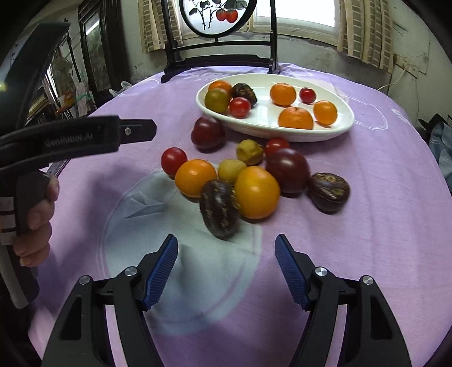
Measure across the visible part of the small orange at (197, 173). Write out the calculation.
Real size ≈ 3.5 cm
Opposite edges: (180, 191), (208, 162)
Size in the image = √((208 - 180)² + (191 - 162)²) = 40 px
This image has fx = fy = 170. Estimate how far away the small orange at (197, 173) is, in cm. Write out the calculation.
Distance from the camera = focal length × real size / size in the image = 170 × 3.5 / 40 = 14.9 cm
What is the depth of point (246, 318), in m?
0.096
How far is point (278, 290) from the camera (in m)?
0.106
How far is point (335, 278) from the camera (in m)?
0.065
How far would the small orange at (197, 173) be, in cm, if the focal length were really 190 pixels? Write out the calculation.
Distance from the camera = focal length × real size / size in the image = 190 × 3.5 / 40 = 16.6 cm
